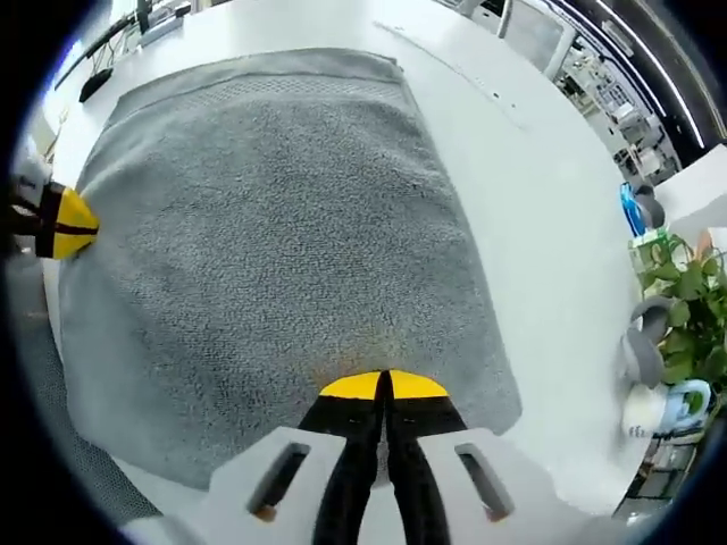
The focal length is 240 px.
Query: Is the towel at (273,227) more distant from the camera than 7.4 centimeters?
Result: yes
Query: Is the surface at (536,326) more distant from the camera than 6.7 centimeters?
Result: yes
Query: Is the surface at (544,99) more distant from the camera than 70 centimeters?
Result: no
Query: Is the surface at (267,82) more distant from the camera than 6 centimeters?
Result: yes
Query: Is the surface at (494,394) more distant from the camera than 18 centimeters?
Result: no
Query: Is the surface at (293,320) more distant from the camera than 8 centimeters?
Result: yes
